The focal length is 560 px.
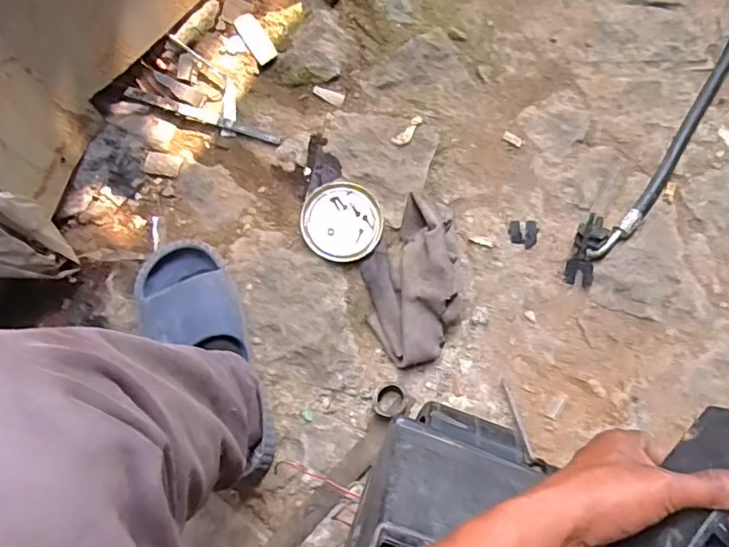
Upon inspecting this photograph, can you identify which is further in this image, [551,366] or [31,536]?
[551,366]

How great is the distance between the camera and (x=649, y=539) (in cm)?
36.9

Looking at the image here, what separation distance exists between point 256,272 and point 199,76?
0.946 ft

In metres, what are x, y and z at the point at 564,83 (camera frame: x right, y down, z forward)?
(0.283, -0.269, 0.791)

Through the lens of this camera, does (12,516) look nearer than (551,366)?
Yes

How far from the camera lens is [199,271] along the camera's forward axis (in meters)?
0.67

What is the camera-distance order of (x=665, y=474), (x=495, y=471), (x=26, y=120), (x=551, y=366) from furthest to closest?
1. (x=551, y=366)
2. (x=26, y=120)
3. (x=495, y=471)
4. (x=665, y=474)

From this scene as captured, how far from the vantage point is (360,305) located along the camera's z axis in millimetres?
717

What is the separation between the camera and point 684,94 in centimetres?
78.2

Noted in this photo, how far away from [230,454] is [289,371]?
0.839 feet

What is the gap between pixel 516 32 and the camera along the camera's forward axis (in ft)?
2.62

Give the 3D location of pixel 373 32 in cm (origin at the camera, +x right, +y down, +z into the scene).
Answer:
(1.3, -33.7, 77.8)

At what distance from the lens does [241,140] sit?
75.7 cm

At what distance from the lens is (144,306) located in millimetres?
648

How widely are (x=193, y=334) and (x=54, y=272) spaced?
0.21m

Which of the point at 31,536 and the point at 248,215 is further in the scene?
the point at 248,215

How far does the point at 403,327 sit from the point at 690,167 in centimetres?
46.3

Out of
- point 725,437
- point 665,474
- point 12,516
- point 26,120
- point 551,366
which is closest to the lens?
point 12,516

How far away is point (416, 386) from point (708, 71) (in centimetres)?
61.0

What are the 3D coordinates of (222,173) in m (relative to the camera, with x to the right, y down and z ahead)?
(-0.190, -0.135, 0.748)

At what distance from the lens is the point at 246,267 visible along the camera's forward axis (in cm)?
72.1

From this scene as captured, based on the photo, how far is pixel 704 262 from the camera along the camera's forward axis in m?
0.74

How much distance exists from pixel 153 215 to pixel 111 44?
0.711 ft
